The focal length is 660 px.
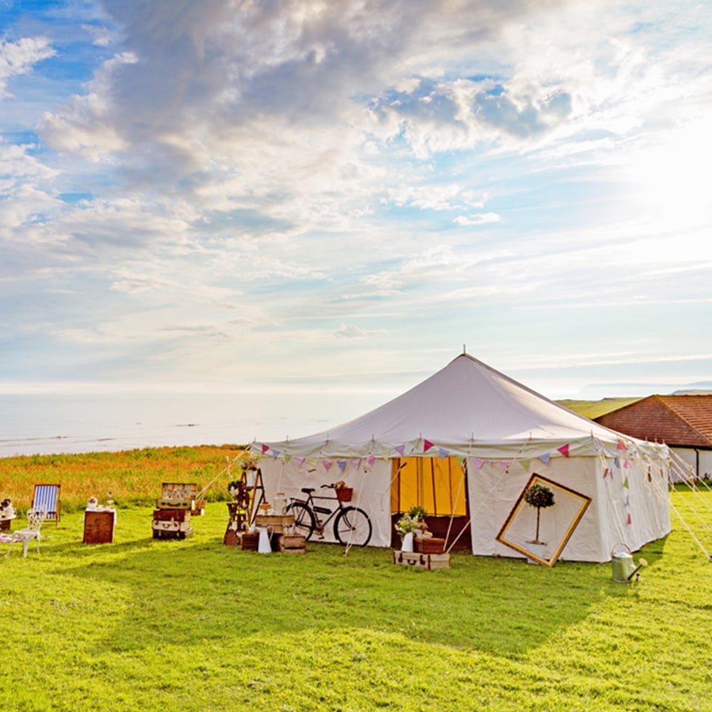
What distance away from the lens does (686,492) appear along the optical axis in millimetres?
21692

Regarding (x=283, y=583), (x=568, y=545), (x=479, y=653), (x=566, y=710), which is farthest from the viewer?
(x=568, y=545)

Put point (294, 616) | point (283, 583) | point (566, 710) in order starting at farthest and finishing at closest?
point (283, 583) → point (294, 616) → point (566, 710)

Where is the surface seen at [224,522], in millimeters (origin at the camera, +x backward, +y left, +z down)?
(-14207, 2833, 3579)

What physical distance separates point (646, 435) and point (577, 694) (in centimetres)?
2502

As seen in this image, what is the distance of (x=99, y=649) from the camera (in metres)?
5.83

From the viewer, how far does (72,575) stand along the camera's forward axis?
878 centimetres

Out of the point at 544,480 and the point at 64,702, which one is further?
the point at 544,480

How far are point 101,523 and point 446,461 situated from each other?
23.7 ft

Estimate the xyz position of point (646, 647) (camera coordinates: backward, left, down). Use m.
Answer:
(-5.97, -2.63, 2.64)

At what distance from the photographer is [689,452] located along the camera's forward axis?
83.7ft

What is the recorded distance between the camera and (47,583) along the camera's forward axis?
8288 mm

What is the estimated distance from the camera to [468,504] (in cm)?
1114

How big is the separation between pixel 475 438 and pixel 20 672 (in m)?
6.97

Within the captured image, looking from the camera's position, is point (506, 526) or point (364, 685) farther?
point (506, 526)

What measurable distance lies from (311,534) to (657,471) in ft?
22.7

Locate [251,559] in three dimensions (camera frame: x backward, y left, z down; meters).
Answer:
(-10.01, 1.58, 3.09)

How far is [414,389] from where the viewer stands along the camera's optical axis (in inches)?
501

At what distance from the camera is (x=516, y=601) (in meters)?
7.55

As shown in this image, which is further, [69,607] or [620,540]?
[620,540]

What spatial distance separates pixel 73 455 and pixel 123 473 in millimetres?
10648

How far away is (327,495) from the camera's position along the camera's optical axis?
1173 cm

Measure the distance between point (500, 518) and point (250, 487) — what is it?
464 cm
